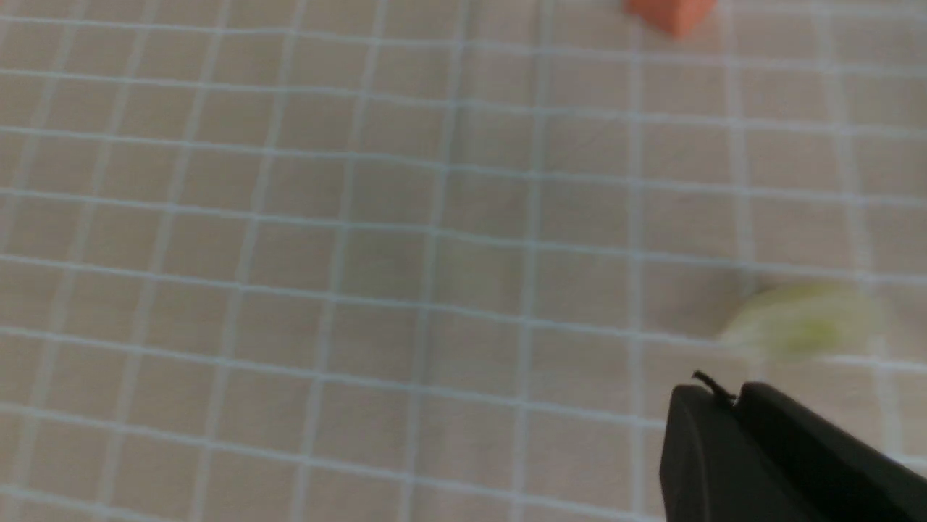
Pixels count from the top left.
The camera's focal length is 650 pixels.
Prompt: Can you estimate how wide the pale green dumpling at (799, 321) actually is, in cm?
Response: 3.2 cm

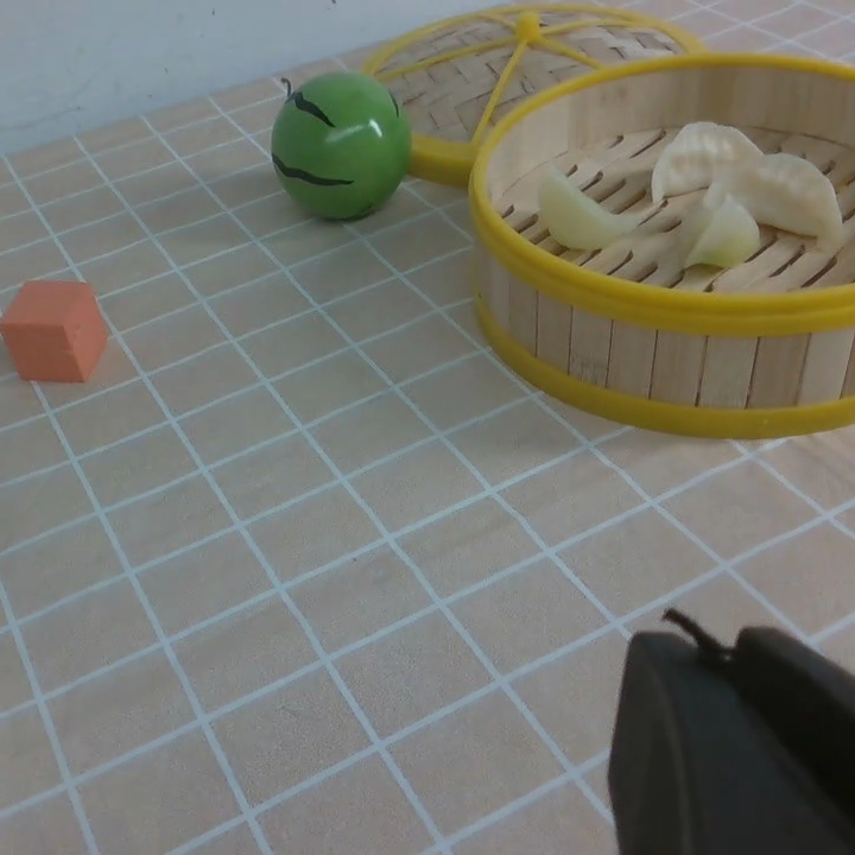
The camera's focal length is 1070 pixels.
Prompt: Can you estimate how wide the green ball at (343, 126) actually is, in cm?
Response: 7.6 cm

